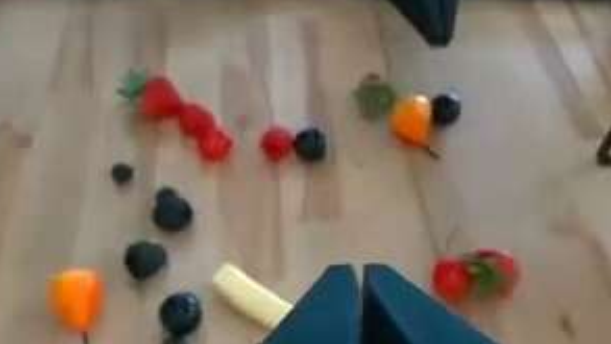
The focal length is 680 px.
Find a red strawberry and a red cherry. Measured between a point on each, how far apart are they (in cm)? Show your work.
Red strawberry: at (149, 88), depth ≈ 50.1 cm
Red cherry: at (278, 138), depth ≈ 48.7 cm
Offset in the image plane ≈ 10.3 cm
Depth offset = 50.1 − 48.7 = 1.4 cm
Total distance = √(offset in the image plane² + depth offset²) = √(10.3² + 1.4²) = 10.4 cm
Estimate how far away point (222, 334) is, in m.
0.395
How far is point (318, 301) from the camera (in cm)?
9.0
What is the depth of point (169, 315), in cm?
38.1
